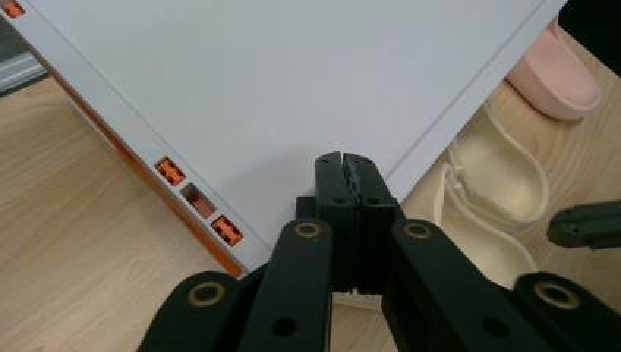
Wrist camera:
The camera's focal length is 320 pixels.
depth to the shelf near column 279, row 88: 12 cm.
depth excess of the spot at column 90, row 140 over the spot at column 384, row 169: 16 cm.
the spot at column 419, row 81 or the spot at column 264, row 203 in front: The spot at column 264, row 203.
more distant: the spot at column 566, row 87 or the spot at column 555, row 248: The spot at column 566, row 87.
the spot at column 69, row 116 to the shelf near column 279, row 88 straight line: 25 cm.
est. distance the spot at column 419, row 81 to the spot at column 555, row 248: 30 cm.
3D dist the spot at column 264, row 203 to the spot at column 566, row 87: 43 cm.
the spot at column 69, row 116 camera range: 27 cm.
